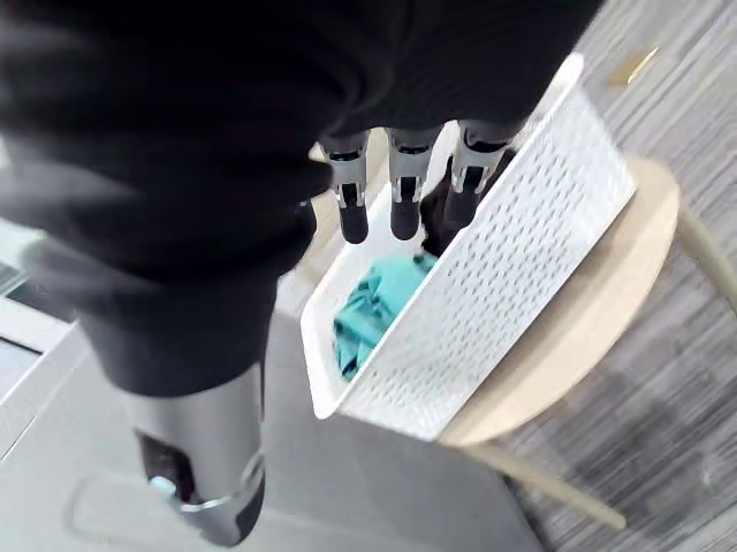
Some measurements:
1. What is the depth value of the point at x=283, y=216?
approximately 6.0 cm
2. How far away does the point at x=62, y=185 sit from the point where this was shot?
approximately 4.6 cm
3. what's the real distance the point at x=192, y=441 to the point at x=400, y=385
approximately 29.1 cm
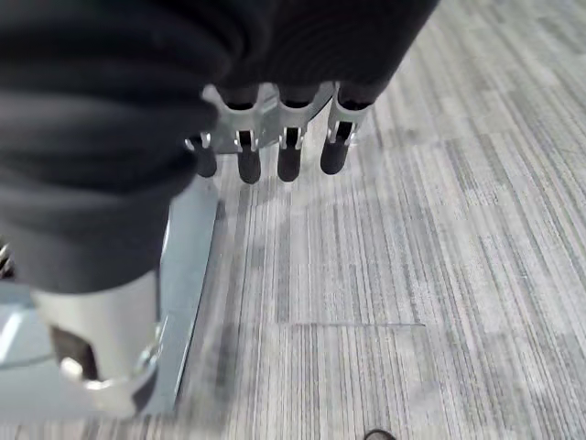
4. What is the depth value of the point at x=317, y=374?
approximately 48.2 cm
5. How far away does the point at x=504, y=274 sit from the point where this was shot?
approximately 49.1 cm
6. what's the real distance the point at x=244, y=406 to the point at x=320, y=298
approximately 22.4 cm
